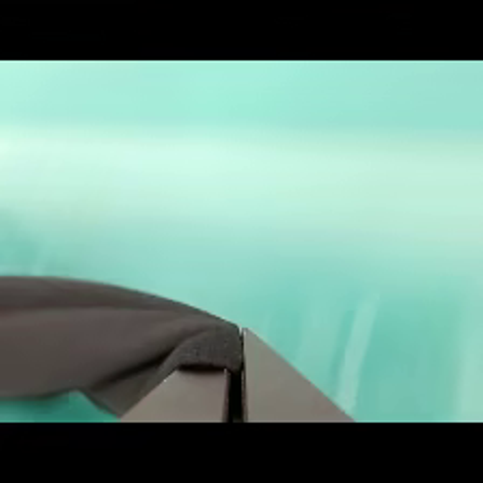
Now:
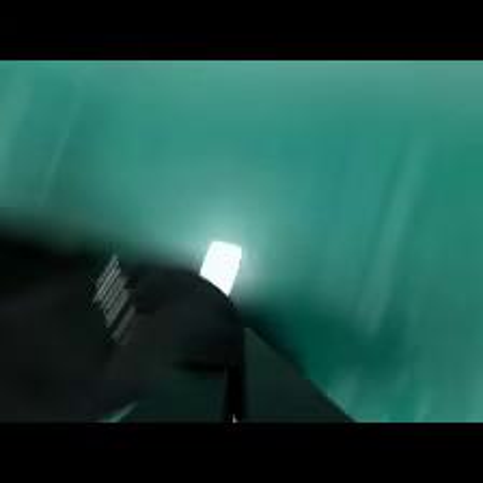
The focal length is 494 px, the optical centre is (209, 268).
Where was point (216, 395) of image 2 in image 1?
on the gripper
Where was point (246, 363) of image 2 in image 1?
on the gripper
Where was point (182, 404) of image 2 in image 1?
on the gripper
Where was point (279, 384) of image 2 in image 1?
on the gripper
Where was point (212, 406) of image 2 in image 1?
on the gripper
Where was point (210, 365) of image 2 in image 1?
on the gripper
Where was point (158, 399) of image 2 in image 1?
on the gripper
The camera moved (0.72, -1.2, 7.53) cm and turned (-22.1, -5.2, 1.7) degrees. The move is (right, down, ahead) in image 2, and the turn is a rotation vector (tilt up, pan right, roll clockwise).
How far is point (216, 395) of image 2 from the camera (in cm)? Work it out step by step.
Same point in image 1: it moves with the camera, so can't triangulate
Estimated depth ≈ 11.8 cm
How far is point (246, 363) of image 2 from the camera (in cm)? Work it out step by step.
Same point in image 1: it moves with the camera, so can't triangulate
Estimated depth ≈ 13.4 cm
